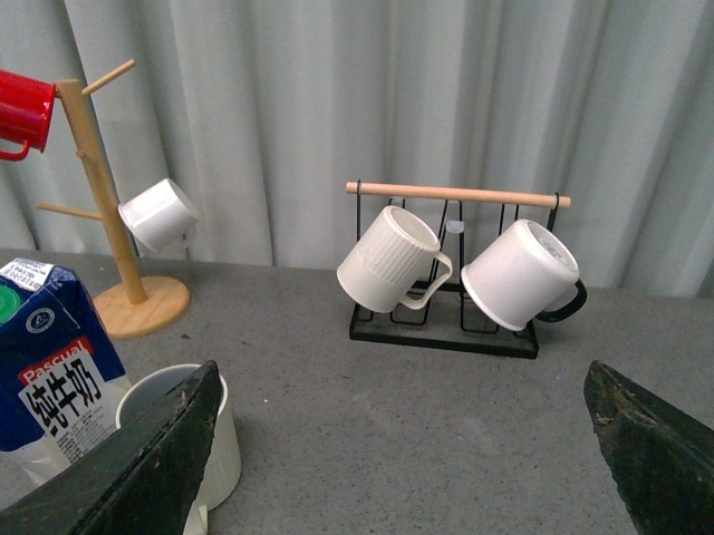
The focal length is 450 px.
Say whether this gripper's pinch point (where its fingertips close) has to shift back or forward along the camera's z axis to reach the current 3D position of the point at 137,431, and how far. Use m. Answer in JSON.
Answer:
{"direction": "back", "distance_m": 0.027}

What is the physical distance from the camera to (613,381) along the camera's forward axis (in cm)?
9.0

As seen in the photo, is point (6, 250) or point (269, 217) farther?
point (6, 250)

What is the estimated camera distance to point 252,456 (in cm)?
40.2

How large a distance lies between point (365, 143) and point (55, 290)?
0.413 metres

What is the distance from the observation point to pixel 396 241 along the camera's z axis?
0.454m

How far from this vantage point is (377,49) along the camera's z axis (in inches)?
20.94

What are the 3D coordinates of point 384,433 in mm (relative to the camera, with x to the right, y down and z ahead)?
(25, 154, 425)

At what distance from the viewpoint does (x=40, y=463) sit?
0.287m

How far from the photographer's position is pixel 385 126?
58.7cm

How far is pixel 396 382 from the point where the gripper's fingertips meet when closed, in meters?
0.394

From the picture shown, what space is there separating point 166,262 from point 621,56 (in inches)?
27.17

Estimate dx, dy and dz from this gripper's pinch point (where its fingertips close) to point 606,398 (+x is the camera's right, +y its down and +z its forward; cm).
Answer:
(4.4, 0.4, -0.9)

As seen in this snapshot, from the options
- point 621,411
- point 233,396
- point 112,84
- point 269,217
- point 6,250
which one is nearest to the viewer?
point 621,411

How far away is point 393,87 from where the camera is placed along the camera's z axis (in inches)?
22.41

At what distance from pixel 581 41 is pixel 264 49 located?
0.377 metres

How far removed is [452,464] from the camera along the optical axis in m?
0.396

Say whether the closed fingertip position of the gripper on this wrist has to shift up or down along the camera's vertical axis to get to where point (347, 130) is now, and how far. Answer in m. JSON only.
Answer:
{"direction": "up", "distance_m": 0.205}

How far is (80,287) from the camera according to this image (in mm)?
285

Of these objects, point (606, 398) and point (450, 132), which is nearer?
point (606, 398)

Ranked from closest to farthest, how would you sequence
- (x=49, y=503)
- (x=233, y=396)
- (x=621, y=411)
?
1. (x=49, y=503)
2. (x=621, y=411)
3. (x=233, y=396)

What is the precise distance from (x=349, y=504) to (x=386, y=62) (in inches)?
19.29

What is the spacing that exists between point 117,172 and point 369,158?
1.155 feet

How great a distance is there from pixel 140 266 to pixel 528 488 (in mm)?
610

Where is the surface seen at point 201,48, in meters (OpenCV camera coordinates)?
(-0.184, -0.265, 0.520)

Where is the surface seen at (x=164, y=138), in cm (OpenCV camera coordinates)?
(-27.3, -19.0, 62.4)
